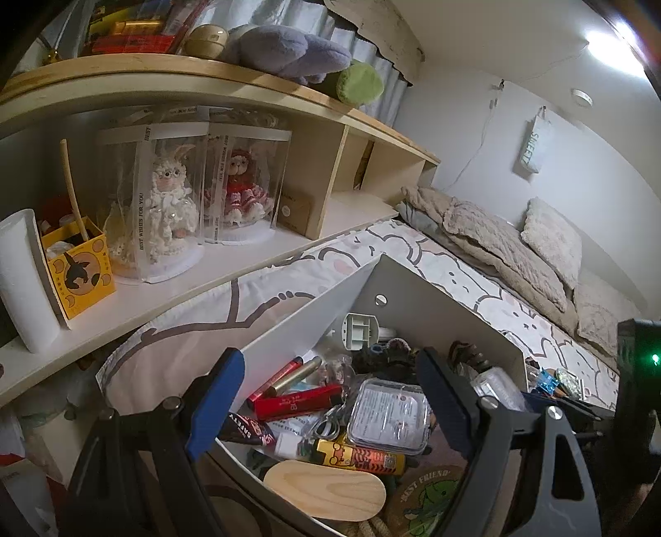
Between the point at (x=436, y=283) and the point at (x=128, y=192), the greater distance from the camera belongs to the point at (x=436, y=283).
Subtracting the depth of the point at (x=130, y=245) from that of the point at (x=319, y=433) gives -8.6 cm.
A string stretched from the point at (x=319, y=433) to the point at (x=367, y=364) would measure 10.1 cm.
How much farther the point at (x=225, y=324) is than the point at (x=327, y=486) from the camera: 16.5 cm.
